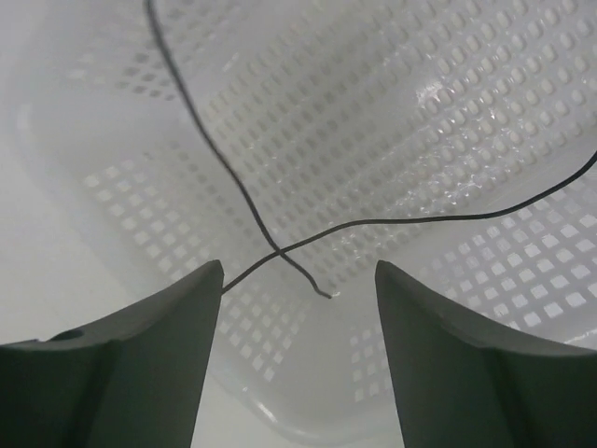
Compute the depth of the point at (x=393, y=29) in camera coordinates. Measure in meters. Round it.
0.23 m
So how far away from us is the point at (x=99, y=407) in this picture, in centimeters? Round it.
6 cm
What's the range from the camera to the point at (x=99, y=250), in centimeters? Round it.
20 cm
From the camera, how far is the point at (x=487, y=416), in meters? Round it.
0.06 m
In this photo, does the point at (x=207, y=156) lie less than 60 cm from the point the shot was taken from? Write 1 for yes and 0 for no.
1
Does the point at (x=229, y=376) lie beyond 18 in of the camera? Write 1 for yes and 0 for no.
0
